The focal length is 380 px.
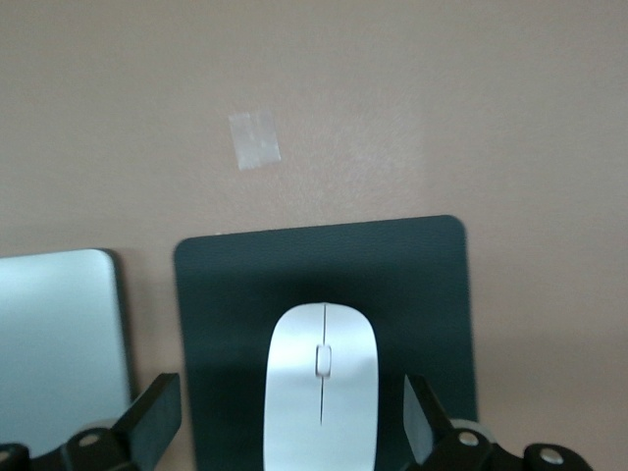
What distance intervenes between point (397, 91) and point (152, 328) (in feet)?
0.613

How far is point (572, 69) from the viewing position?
0.677 feet

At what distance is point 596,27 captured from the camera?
0.674 feet

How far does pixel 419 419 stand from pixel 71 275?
0.603 feet

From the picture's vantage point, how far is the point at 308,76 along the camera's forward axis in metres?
0.205

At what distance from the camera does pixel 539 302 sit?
21.2 centimetres

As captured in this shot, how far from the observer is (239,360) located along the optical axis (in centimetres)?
20.9

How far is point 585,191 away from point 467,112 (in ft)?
0.261

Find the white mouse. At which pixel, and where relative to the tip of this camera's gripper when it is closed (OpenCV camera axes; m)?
(323, 388), offset (0.013, 0.012, 0.026)

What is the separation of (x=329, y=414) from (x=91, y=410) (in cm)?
12.7

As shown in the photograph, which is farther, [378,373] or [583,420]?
[583,420]

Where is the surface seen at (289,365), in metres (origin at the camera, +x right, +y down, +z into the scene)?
(-0.014, 0.065, 0.195)

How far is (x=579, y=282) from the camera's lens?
212 mm

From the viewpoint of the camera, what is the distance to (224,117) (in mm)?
205

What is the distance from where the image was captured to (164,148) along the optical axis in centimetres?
20.5

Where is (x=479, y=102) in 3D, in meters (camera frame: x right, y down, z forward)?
(0.089, -0.075, 0.207)
